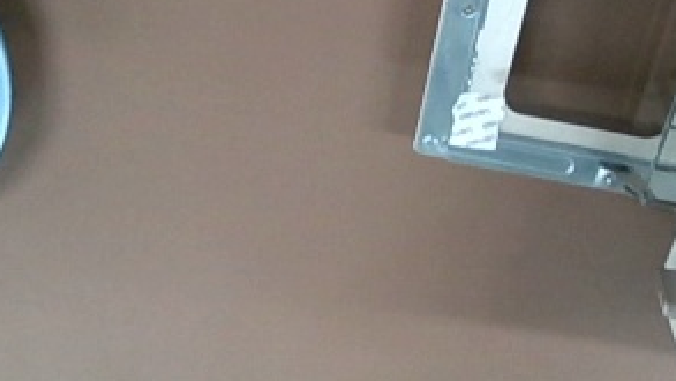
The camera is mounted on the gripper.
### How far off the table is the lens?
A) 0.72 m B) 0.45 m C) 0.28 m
B)

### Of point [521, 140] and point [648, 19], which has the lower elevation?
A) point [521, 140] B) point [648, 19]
B)

